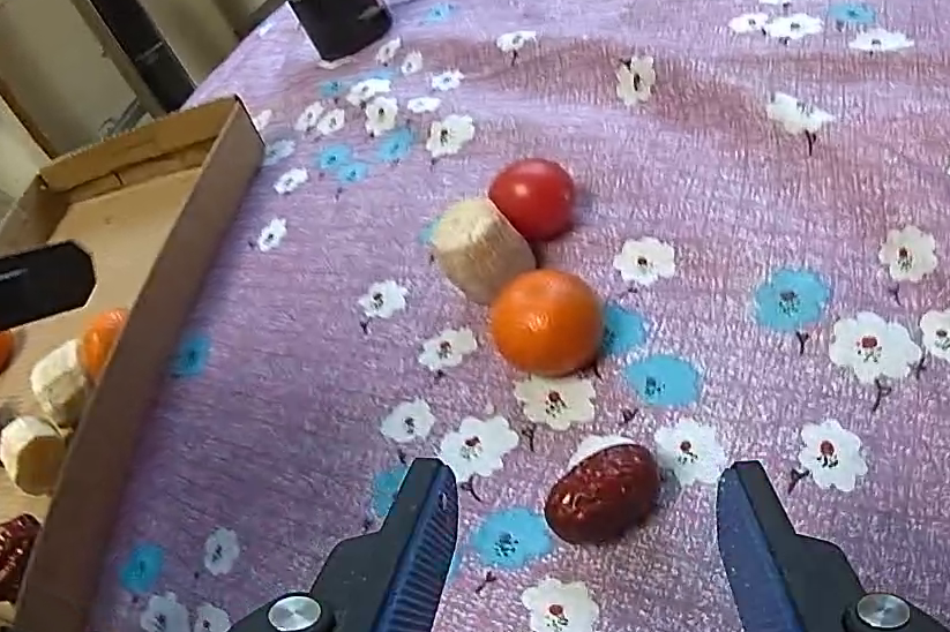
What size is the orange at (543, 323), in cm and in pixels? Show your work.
Real size ≈ 3.4 cm
Edges: (490, 323), (603, 323)
Size in pixels = 603 - 490 = 113 px
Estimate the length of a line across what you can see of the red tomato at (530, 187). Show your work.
Real size ≈ 3.1 cm
Edges: (509, 165), (567, 228)
Size in pixels = √((567 - 509)² + (228 - 165)²) = 86 px
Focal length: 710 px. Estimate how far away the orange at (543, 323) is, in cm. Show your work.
Depth = focal length × real size / size in pixels = 710 × 3.4 / 113 = 21.4 cm
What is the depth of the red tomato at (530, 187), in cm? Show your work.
Depth = focal length × real size / size in pixels = 710 × 3.1 / 86 = 25.6 cm
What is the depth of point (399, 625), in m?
0.081
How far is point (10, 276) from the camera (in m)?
0.132
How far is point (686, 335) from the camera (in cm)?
21.8
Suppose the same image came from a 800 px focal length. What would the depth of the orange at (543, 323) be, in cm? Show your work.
Depth = focal length × real size / size in pixels = 800 × 3.4 / 113 = 24.1 cm
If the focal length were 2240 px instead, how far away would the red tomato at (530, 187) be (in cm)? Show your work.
Depth = focal length × real size / size in pixels = 2240 × 3.1 / 86 = 80.7 cm
